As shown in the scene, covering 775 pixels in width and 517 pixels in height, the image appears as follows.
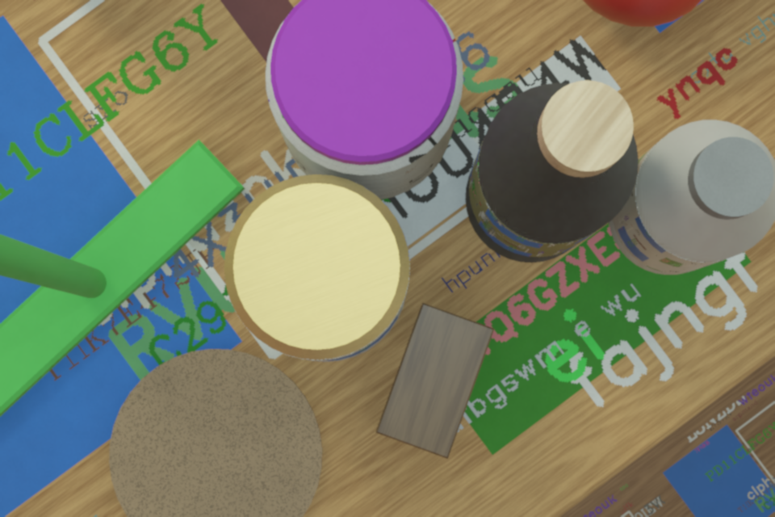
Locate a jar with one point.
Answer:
(366, 90)

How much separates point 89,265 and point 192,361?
6.4 centimetres

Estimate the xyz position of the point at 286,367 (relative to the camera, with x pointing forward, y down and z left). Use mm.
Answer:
(791, 50, 46)

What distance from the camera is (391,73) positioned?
67.1cm

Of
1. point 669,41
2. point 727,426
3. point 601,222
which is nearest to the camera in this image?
point 601,222

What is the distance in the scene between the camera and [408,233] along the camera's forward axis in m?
0.795

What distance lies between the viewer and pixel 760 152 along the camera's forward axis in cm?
64.7

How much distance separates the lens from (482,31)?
0.801 m

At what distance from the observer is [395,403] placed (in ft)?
2.449

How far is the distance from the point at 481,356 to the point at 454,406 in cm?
2.5

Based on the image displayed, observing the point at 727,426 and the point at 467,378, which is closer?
the point at 467,378

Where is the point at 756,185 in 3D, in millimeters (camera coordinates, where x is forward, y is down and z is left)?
(646, -27, -138)

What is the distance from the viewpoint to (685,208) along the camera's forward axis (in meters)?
0.669

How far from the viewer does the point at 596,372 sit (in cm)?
79.1

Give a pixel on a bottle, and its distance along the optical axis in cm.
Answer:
(697,199), 65.0 cm

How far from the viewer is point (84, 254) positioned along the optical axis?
78.3cm

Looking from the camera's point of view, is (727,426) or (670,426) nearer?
(670,426)

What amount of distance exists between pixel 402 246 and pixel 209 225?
0.140 meters

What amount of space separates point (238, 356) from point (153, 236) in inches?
2.63
